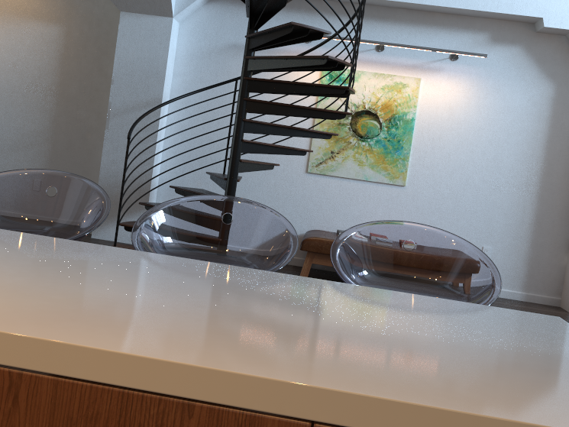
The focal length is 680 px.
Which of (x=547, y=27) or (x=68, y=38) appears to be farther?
(x=68, y=38)

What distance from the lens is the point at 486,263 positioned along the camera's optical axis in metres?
2.19

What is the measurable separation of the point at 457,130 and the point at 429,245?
541 cm

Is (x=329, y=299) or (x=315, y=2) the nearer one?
(x=329, y=299)

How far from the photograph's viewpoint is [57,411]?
100 centimetres

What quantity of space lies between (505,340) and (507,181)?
6355 millimetres

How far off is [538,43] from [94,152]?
509 centimetres

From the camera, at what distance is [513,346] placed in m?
1.40

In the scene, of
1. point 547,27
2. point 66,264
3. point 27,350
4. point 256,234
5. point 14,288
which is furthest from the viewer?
point 547,27

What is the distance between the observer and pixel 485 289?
6.96 ft

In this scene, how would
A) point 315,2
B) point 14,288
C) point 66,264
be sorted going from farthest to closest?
point 315,2, point 66,264, point 14,288

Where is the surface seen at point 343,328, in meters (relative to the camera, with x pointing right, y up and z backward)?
(0.11, -0.22, -1.33)

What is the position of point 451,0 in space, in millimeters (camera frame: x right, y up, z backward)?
(1753, 2236, -7076)

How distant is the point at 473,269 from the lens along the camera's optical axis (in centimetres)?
222

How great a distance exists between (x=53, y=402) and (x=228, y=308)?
437 mm

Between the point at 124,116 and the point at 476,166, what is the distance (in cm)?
392

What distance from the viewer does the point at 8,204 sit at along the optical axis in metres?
2.37

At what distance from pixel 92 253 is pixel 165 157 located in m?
6.08

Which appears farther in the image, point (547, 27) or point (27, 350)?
point (547, 27)

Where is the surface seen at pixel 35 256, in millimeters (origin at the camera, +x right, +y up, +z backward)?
(-594, -102, -1602)

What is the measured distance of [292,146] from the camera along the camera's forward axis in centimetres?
761

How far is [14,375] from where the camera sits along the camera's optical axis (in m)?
1.01

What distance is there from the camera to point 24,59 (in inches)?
306
